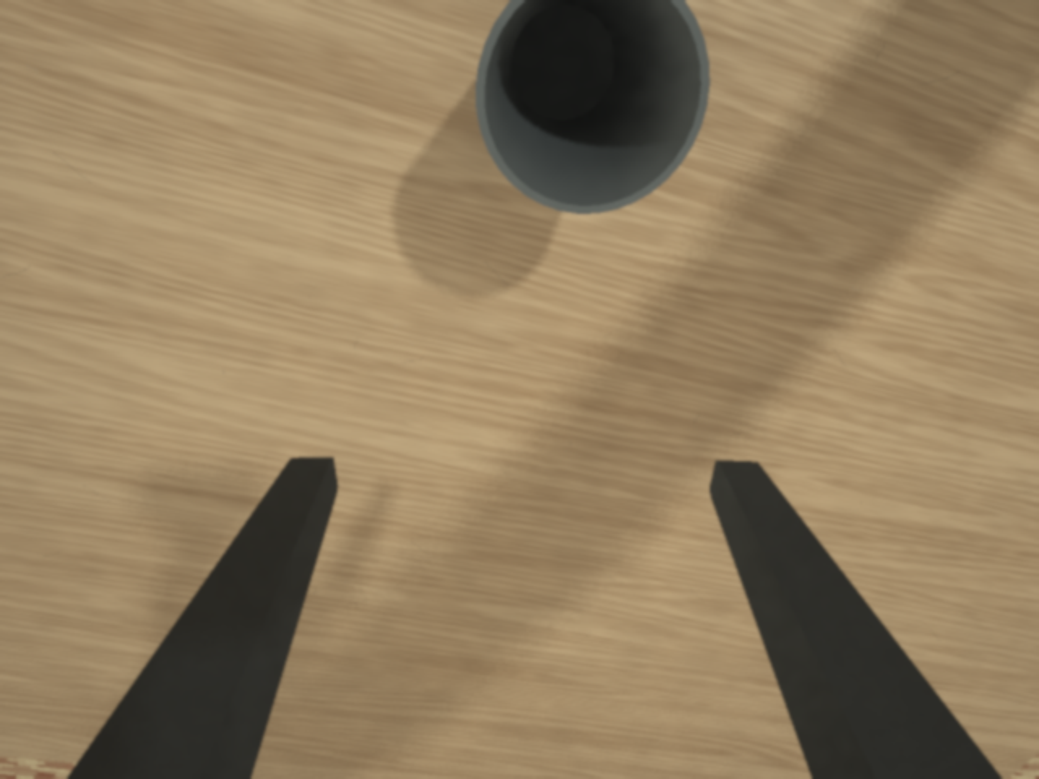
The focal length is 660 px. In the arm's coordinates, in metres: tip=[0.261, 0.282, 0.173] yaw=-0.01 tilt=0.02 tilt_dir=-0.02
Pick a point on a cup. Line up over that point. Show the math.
Cup: pixel (591, 98)
Going straight down, the gripper lands at: (503, 157)
Offset right in the image: about 0.043 m
Offset up in the image: about 0.029 m
Image right, in the arm's axes = (cos(yaw), sin(yaw)) = (cos(-0.01), sin(-0.01)) = (1.000, -0.010)
Image up, in the arm's axes = (-sin(yaw), cos(yaw)) = (0.010, 1.000)
Move = offset right * image right + offset up * image up = 0.043 * (1.000, -0.010) + 0.029 * (0.010, 1.000) = (0.043, 0.029) m
Target = tip + move = (0.261, 0.282) + (0.043, 0.029) = (0.304, 0.311) m
Length of the move = sqrt(0.043^2 + 0.029^2) = 0.052 m
Lined up already (within 0.02 m)? 0.052 >= 0.02, so no
